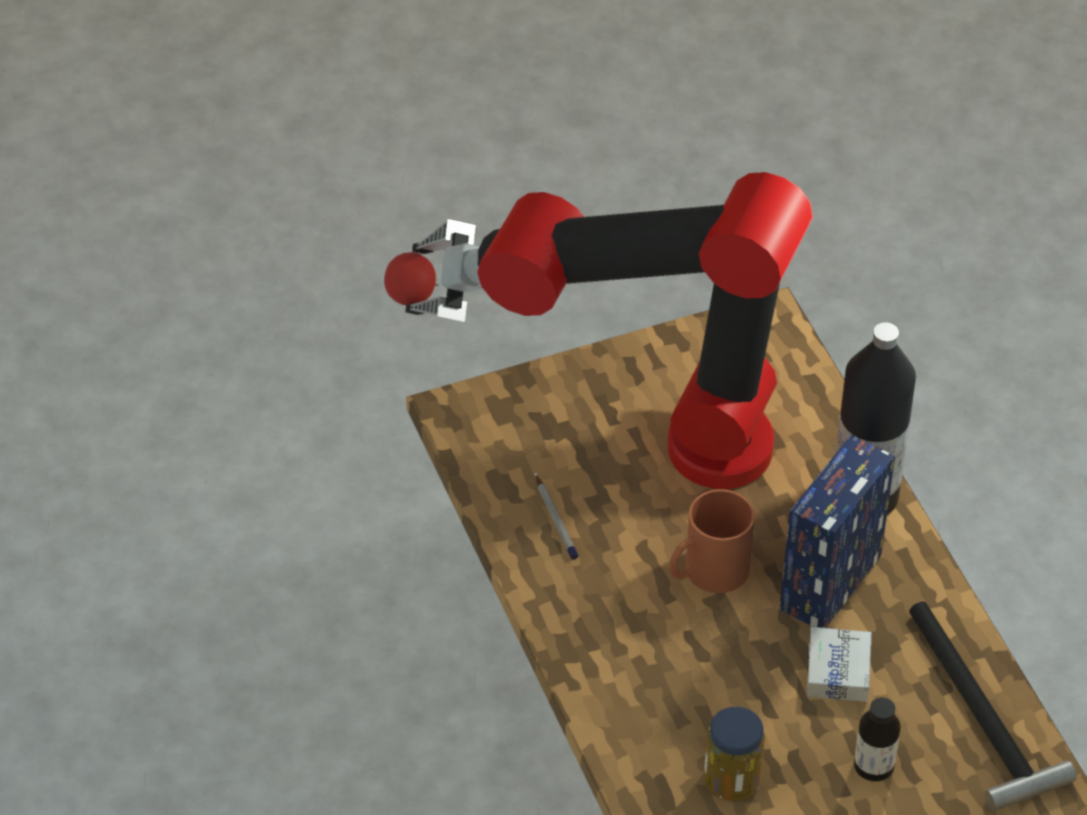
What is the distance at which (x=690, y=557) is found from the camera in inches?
158.10

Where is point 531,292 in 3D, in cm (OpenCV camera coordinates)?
(-1.5, -14.1, 390.3)

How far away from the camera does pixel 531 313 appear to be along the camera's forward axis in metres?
3.932

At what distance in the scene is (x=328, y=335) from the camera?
5.529m

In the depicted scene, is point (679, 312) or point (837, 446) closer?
point (837, 446)

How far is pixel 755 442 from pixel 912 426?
1.299 meters

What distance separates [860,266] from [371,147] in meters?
0.920

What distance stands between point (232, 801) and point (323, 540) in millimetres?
527

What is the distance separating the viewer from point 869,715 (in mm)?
3787

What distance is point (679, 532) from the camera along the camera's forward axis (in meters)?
4.098

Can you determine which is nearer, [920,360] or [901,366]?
[901,366]

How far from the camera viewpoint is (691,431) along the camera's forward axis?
4.093 metres

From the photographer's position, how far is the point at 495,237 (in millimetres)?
3919

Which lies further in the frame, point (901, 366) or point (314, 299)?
point (314, 299)

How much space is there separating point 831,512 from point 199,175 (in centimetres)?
221.6

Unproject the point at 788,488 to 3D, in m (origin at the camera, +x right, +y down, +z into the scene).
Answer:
(0.317, 0.105, 4.147)

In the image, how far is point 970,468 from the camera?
210.36 inches
